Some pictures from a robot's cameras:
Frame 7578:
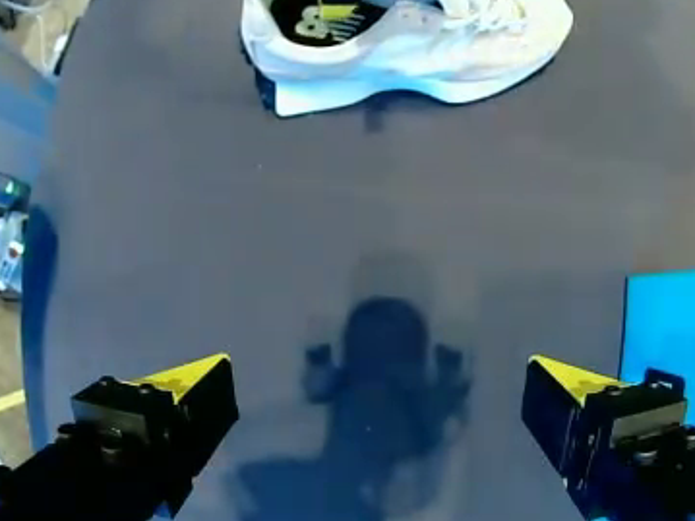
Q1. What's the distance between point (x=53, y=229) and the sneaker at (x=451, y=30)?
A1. roughly 44.7 cm

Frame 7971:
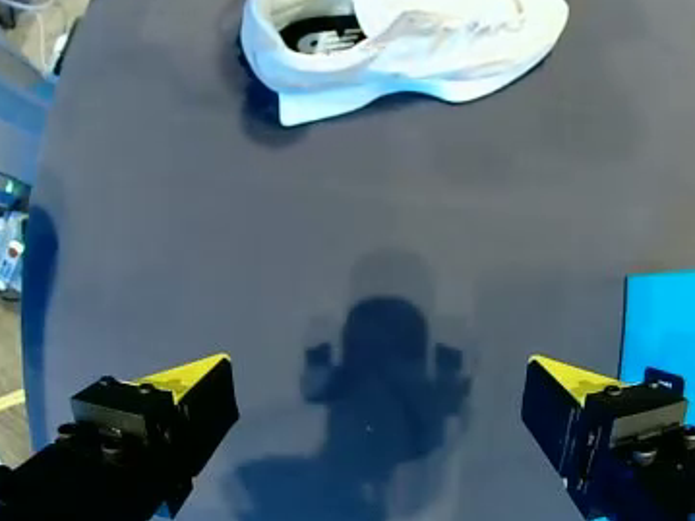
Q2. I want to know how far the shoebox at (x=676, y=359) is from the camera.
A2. roughly 27.2 cm

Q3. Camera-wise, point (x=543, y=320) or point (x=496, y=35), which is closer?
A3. point (x=496, y=35)

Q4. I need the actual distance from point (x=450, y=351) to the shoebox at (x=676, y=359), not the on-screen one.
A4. roughly 21.5 cm

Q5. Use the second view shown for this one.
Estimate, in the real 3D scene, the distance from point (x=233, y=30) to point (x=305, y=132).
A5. roughly 14.8 cm

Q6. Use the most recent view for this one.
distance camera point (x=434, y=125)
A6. roughly 33.4 cm

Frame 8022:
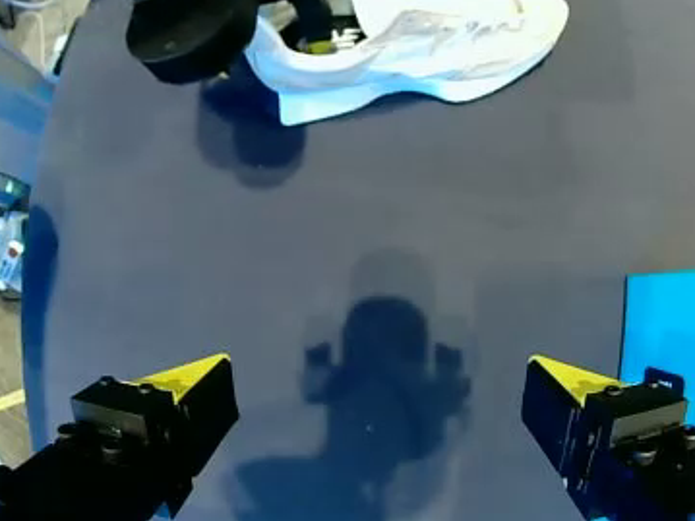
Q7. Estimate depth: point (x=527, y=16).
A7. roughly 26.2 cm

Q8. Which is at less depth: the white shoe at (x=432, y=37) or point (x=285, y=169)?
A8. the white shoe at (x=432, y=37)

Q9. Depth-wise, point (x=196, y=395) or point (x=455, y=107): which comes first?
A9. point (x=196, y=395)

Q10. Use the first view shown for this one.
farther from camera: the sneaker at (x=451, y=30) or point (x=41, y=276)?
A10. point (x=41, y=276)

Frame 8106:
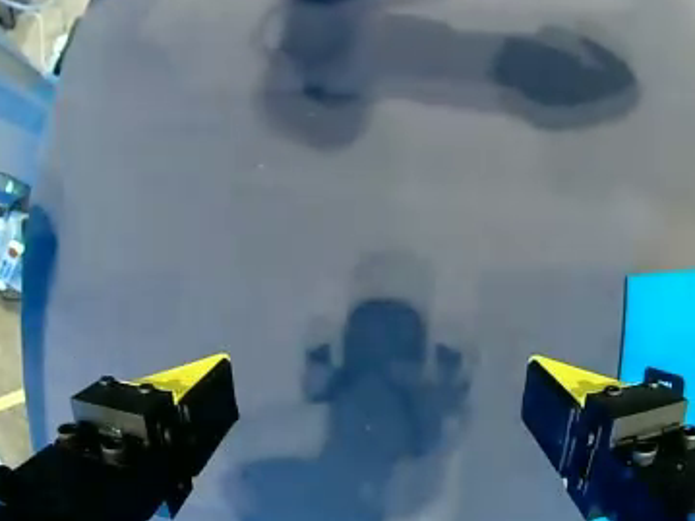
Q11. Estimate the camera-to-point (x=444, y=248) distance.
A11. roughly 32.8 cm

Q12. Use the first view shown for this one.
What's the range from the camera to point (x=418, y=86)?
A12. roughly 31.5 cm

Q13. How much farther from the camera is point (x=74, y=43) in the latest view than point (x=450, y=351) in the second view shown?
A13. 6.3 cm

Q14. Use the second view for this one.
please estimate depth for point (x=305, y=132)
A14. roughly 34.6 cm

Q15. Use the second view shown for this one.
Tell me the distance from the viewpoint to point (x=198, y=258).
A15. roughly 35.1 cm

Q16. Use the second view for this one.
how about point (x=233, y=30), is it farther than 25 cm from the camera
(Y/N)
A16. Y

